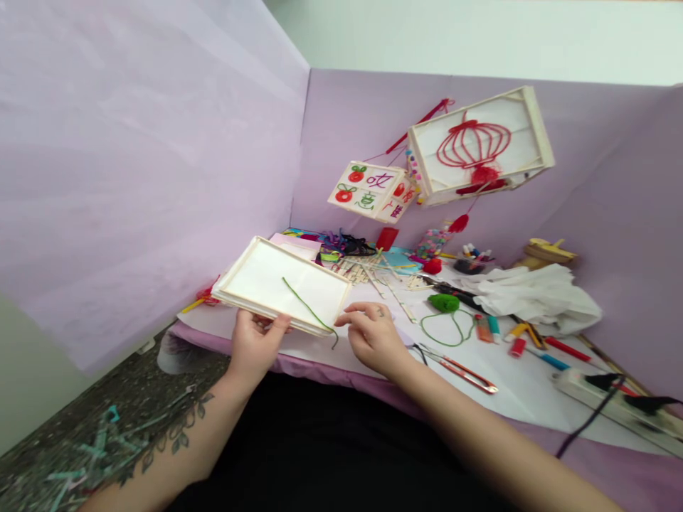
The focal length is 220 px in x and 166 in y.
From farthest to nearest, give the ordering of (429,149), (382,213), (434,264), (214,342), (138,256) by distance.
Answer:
(434,264) > (382,213) > (429,149) > (214,342) > (138,256)

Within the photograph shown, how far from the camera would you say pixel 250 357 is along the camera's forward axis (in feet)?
0.85

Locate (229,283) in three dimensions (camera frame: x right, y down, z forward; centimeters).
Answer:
(-15.1, 4.9, 28.1)

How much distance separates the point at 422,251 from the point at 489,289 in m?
0.25

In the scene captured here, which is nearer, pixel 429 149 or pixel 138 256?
pixel 138 256

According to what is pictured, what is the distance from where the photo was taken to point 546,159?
0.46 m

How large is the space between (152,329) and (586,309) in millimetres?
803

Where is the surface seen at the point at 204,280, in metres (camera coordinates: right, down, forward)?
(-0.265, 0.064, 0.395)

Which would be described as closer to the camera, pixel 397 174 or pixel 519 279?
pixel 397 174

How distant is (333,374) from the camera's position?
0.34 metres

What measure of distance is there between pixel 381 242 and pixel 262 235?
15.94 inches

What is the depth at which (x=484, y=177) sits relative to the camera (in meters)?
0.47

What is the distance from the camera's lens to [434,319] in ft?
1.68

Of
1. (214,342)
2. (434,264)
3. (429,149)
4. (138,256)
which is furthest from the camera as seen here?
(434,264)

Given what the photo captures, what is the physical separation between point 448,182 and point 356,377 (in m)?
0.50

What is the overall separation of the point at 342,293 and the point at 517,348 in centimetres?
36.4

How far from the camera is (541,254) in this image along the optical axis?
0.63 metres

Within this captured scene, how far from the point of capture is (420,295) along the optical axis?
58.8cm

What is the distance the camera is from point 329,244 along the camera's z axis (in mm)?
741

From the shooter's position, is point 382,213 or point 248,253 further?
point 382,213

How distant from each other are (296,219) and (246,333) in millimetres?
699

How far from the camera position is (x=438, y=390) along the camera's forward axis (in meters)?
0.28

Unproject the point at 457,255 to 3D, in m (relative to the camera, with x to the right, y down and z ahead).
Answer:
(0.366, -0.004, 0.795)
